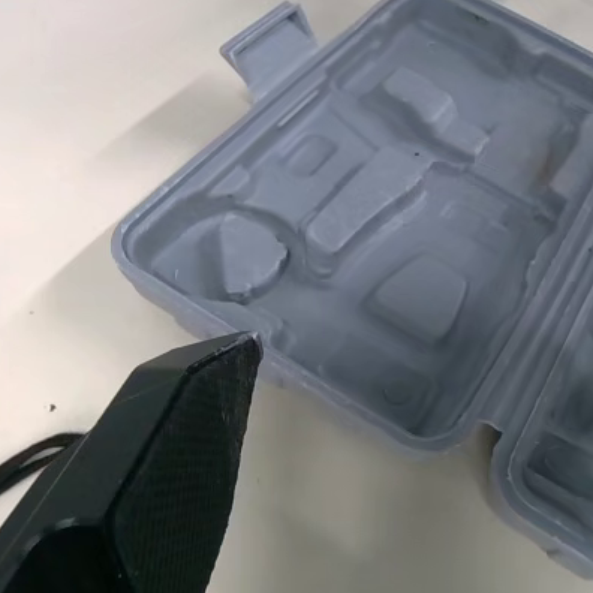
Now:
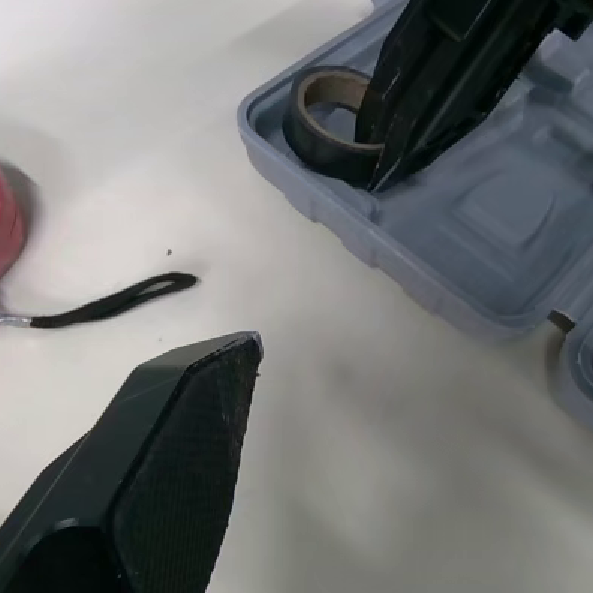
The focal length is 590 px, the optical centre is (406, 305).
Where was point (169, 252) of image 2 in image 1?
[53, 407]
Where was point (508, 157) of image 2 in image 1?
[415, 247]
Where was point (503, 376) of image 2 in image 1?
[435, 494]
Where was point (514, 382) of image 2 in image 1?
[447, 499]
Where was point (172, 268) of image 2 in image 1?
[58, 429]
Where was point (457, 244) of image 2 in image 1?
[370, 356]
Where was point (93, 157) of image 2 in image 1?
out of view
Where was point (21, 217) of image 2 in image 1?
out of view
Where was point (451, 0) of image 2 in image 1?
moved
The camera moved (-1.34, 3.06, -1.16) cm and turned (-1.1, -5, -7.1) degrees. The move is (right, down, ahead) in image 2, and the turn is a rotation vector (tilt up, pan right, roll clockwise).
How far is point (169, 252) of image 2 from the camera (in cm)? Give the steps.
Match in image 1: (53, 407)
Lens distortion: small
Without the rotation = (53, 407) rotated by (1.1, 5, 7.1) degrees = (112, 352)
Disparity in y = 352 - 252 = 100 px
Pixels from centre = 352 - 305 = 47 px
Depth = (focal length * move down - pixels from centre * move ahead) / disparity = (590 * 3.06 - 47 * (-1.16)) / 100 = (1805.4 - (-54.52)) / 100 = 1859.92 / 100 = 18.6 cm
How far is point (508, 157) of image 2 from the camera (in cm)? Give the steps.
Match in image 1: (415, 247)
Lens distortion: small
Without the rotation = (415, 247) rotated by (1.1, 5, 7.1) degrees = (475, 240)
Disparity in y = 240 - 157 = 83 px
Pixels from centre = 240 - 305 = -65 px
Depth = (focal length * move down - pixels from centre * move ahead) / disparity = (590 * 3.06 - (-65) * (-1.16)) / 83 = (1805.4 - 75.4) / 83 = 1730 / 83 = 20.8 cm
